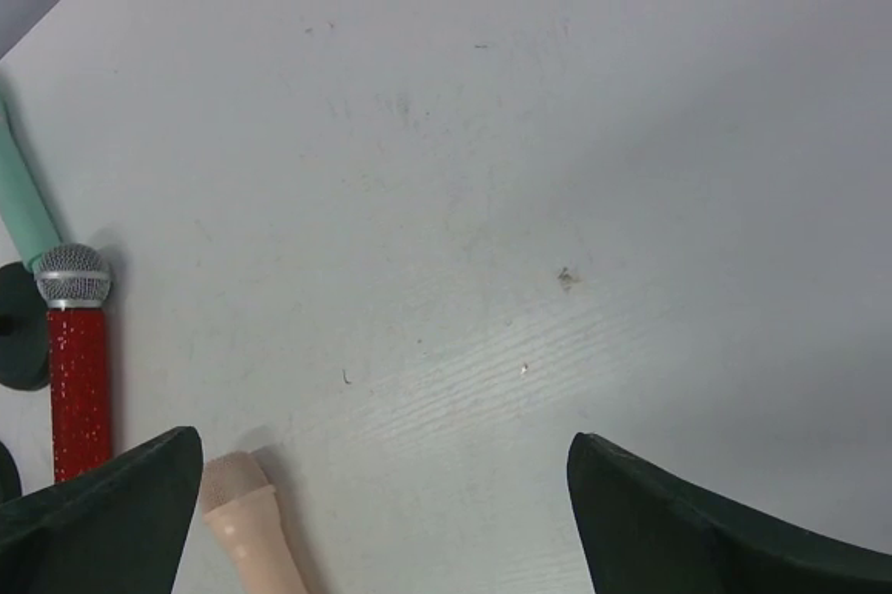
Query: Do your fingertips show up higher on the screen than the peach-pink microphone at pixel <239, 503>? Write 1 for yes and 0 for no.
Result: 1.
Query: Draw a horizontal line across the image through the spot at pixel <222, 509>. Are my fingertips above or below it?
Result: Above.
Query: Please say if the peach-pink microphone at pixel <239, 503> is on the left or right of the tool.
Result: Left.
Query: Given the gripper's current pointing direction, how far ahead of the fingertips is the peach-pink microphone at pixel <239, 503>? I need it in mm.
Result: 89 mm.
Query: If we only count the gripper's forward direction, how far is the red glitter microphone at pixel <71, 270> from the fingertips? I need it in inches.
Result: 9.7 in.
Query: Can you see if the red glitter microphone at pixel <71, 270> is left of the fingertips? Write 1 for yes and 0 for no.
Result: 1
